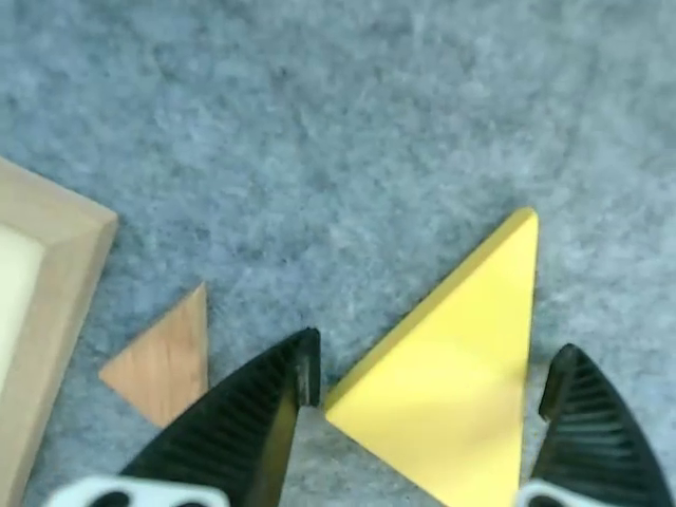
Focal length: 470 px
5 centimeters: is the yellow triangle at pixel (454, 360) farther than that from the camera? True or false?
True.

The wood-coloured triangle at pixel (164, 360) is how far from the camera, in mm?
Around 112 millimeters.

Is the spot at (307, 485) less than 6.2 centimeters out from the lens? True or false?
False.

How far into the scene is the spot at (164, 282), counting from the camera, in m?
Around 0.115 meters.

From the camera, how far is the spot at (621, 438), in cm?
Around 8.4 centimeters.

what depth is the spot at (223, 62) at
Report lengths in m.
Around 0.097 meters.

